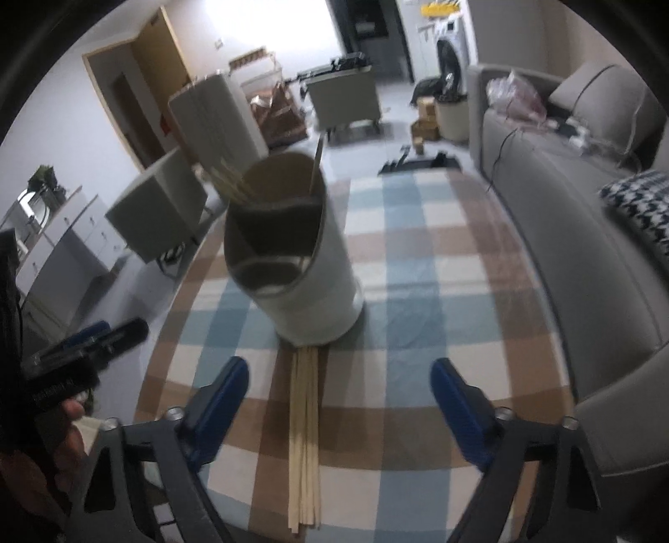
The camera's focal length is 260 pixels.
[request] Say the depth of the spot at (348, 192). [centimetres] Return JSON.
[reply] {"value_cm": 46.7}
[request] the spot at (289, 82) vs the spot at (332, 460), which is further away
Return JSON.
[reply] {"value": "spot at (289, 82)"}
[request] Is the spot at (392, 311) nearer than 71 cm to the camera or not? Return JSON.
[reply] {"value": true}
